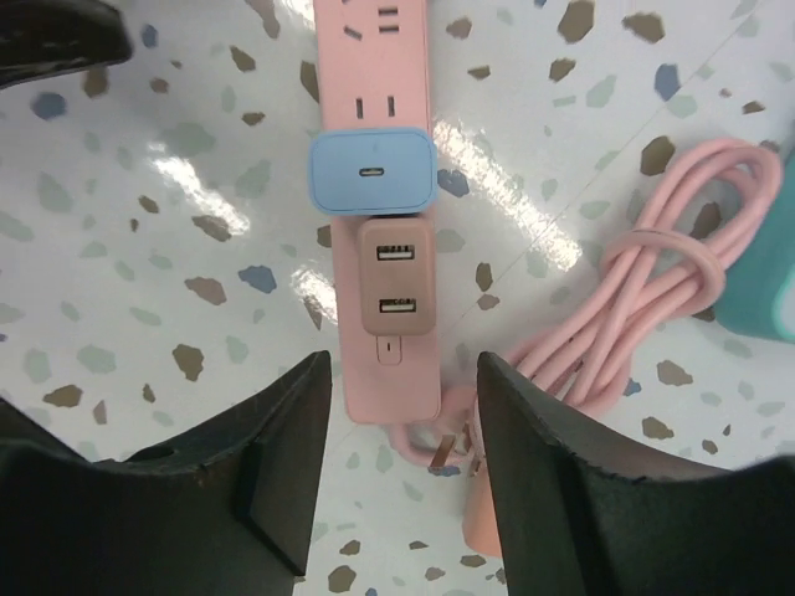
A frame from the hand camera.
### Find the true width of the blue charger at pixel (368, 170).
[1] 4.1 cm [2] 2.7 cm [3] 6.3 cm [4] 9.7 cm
2

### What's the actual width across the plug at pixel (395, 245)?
2.4 cm

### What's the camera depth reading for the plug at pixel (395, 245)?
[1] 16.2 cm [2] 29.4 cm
1

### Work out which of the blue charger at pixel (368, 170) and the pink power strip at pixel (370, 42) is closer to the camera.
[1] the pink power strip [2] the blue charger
2

